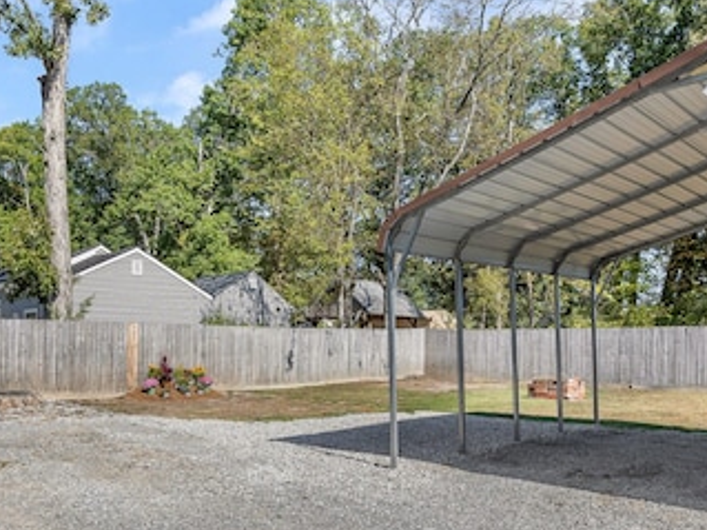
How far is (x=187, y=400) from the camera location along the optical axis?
44.9ft

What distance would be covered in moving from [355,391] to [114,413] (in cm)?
757

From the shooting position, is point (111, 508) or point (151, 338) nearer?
point (111, 508)

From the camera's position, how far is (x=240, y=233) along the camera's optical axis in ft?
113

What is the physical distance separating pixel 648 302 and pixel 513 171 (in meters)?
24.3

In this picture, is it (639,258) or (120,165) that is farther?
(120,165)

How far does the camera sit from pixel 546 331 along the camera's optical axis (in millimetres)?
21031

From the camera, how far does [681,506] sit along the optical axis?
5684 mm

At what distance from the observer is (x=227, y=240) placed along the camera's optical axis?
106 ft

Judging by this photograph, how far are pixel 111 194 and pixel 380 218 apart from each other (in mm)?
18067

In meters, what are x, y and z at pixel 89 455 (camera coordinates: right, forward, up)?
(-3.11, 6.99, -2.24)

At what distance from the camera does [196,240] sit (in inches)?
1243

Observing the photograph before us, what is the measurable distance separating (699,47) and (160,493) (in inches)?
203

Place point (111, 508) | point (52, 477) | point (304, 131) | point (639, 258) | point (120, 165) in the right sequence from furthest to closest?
point (120, 165), point (639, 258), point (304, 131), point (52, 477), point (111, 508)

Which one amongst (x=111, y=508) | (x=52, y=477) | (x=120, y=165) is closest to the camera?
(x=111, y=508)

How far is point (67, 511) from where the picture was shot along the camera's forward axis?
4696 millimetres

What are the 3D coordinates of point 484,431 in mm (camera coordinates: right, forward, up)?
(1920, 9933, -2559)

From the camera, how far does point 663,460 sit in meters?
7.81

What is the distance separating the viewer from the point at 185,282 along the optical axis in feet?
81.1

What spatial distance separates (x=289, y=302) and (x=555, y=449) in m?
19.2

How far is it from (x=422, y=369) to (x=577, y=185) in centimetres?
1720

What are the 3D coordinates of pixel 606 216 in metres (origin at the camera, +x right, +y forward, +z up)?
(2.97, 8.48, 0.53)
